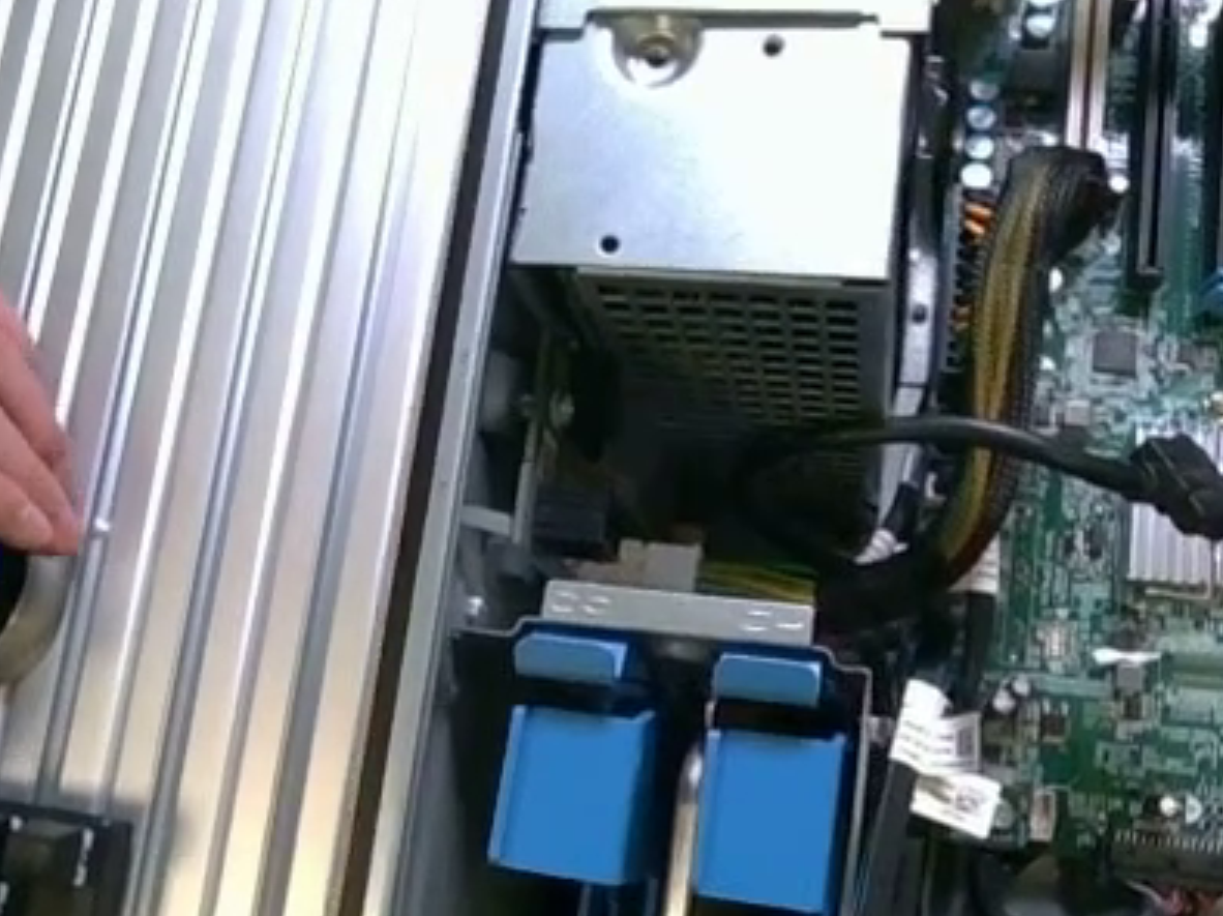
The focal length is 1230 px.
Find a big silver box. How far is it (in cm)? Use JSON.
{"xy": [724, 60], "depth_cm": 20.5}
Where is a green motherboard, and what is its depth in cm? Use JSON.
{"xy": [1174, 690], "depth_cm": 31.6}
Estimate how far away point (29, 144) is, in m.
0.430
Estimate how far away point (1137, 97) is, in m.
0.342
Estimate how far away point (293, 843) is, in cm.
36.9
